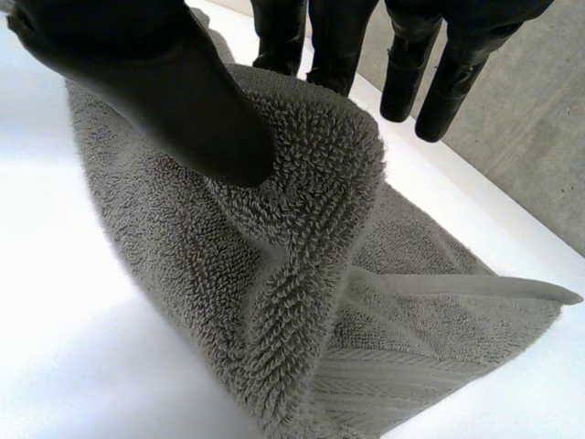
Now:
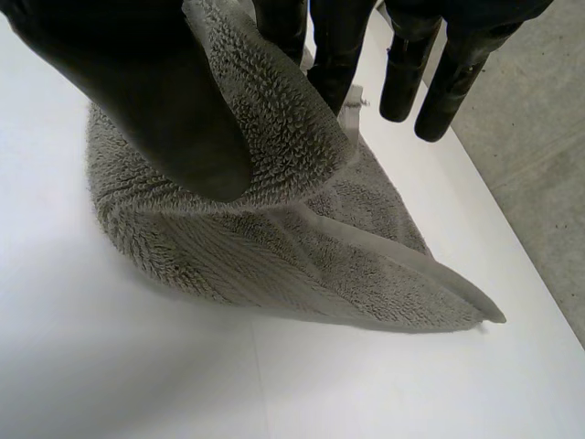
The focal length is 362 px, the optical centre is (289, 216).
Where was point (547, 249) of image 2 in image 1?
[563, 215]
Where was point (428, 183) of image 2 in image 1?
[433, 189]
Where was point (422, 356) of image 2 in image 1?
[526, 380]
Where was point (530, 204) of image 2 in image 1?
[529, 177]
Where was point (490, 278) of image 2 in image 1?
[530, 264]
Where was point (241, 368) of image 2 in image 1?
out of view
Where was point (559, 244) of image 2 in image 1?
[573, 207]
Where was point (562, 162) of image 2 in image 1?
[544, 129]
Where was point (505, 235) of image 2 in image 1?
[518, 214]
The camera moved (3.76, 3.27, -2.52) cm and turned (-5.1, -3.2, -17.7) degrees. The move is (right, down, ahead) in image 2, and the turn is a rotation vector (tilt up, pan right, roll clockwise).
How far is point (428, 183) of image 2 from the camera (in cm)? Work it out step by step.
Match in image 1: (433, 189)
Lens distortion: small
With the camera's turn undone = (433, 189) rotated by (5.1, 3.2, 17.7) degrees = (464, 206)
Disparity in x = 464 - 428 = 36 px
Pixels from centre = 464 - 289 = 175 px
Depth = (focal length · move right - pixels from centre · move ahead) / disparity = (362 · 3.76 - 175 · (-2.52)) / 36 = (1361.12 - (-441)) / 36 = 1802.12 / 36 = 50.1 cm
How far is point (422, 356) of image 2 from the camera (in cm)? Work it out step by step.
Match in image 1: (526, 380)
Lens distortion: small
With the camera's turn undone = (526, 380) rotated by (5.1, 3.2, 17.7) degrees = (488, 413)
Disparity in x = 488 - 422 = 66 px
Pixels from centre = 488 - 289 = 199 px
Depth = (focal length · move right - pixels from centre · move ahead) / disparity = (362 · 3.76 - 199 · (-2.52)) / 66 = (1361.12 - (-501.48)) / 66 = 1862.6 / 66 = 28.2 cm
